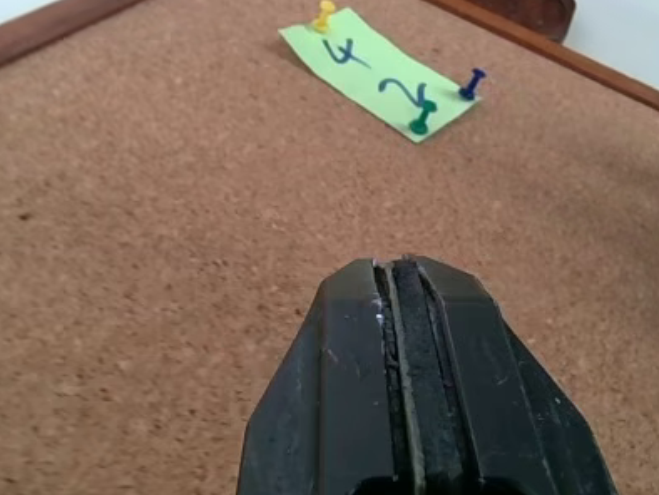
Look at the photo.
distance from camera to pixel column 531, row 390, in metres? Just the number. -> 0.066
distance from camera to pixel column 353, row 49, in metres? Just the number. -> 0.297
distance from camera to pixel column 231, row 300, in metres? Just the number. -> 0.183
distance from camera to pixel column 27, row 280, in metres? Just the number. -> 0.170
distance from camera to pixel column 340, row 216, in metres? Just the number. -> 0.219
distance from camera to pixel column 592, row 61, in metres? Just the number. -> 0.355
